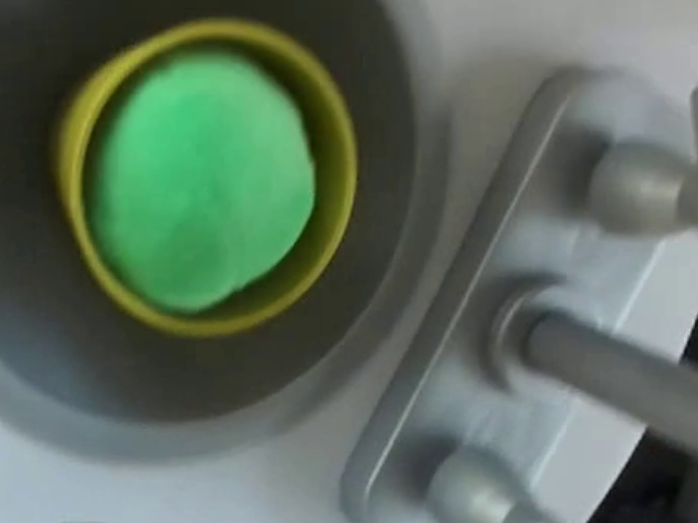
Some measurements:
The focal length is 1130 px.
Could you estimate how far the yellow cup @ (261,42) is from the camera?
I'd say 28.6 cm.
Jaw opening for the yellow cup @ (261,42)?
7.9 cm
